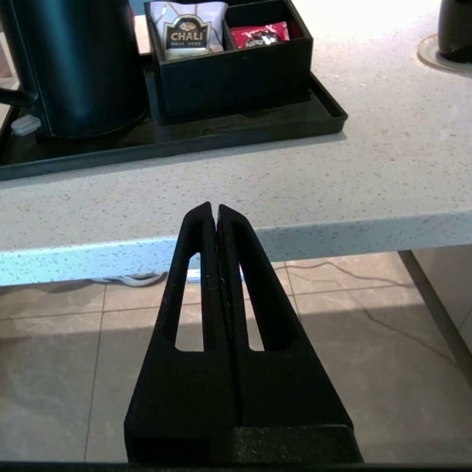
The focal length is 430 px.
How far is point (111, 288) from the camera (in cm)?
149.0
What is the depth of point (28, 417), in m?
1.196
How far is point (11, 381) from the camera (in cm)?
128.1
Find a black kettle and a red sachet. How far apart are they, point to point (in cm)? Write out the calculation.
Black kettle: at (71, 38), depth ~ 40.5 cm
Red sachet: at (243, 33), depth ~ 50.7 cm
Gap across the image ~ 18.5 cm
Depth gap = 50.7 - 40.5 = 10.2 cm
Straight-line distance = sqrt(gap across the image**2 + depth gap**2) = sqrt(18.5**2 + 10.2**2) = 21.1 cm
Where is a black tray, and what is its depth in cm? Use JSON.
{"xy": [304, 115], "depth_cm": 46.0}
